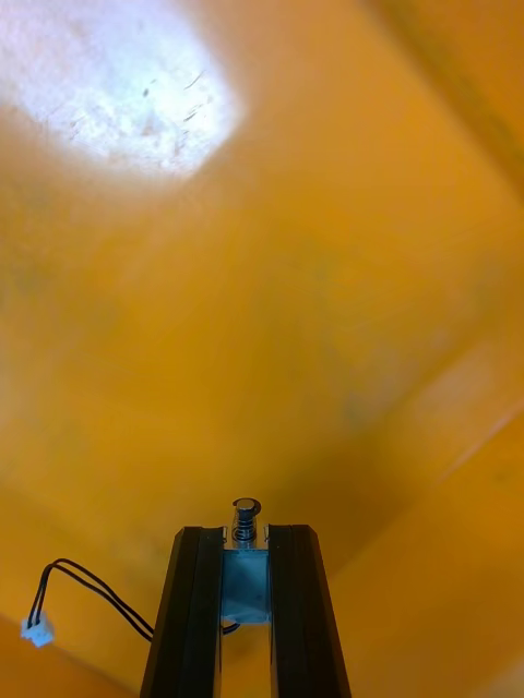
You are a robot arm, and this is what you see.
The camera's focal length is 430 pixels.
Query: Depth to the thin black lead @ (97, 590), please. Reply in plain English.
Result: The z-distance from the camera to the thin black lead @ (97, 590) is 0.185 m.
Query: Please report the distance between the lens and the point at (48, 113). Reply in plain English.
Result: The scene depth at the point at (48, 113) is 0.137 m.
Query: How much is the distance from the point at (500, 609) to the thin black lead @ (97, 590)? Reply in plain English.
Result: The straight-line distance between the point at (500, 609) and the thin black lead @ (97, 590) is 0.156 m.
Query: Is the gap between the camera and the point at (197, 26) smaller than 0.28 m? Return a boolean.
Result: True
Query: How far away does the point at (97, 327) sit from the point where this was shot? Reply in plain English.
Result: The point at (97, 327) appears at a camera distance of 0.156 m.
